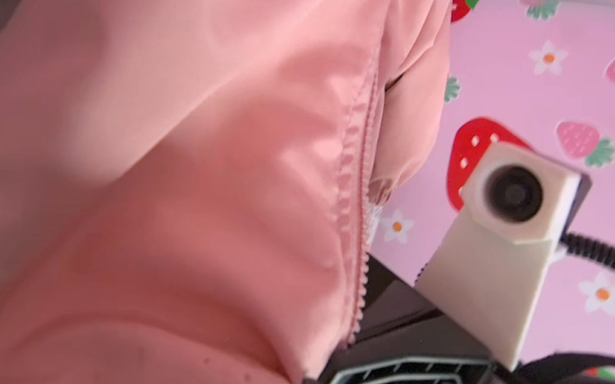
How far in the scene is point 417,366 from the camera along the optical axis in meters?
0.14

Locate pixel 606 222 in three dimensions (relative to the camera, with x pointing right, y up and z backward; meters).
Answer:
(0.492, -0.045, -0.687)

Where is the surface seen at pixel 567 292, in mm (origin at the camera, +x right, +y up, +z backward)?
(429, -153, -694)

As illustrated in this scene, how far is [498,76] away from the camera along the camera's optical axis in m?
0.77

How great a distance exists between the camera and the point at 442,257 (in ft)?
0.58

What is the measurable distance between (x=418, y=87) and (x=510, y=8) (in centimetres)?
51.4

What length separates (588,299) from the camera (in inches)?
26.89

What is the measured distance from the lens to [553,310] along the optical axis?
27.45 inches

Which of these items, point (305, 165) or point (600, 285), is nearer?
point (305, 165)

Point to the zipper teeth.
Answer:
(364, 269)

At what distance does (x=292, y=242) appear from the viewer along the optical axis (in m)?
0.10

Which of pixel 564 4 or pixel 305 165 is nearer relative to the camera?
pixel 305 165

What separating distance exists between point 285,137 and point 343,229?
0.03m

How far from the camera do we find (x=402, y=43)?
0.33 meters

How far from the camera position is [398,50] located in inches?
12.70

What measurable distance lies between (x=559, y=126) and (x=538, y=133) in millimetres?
35
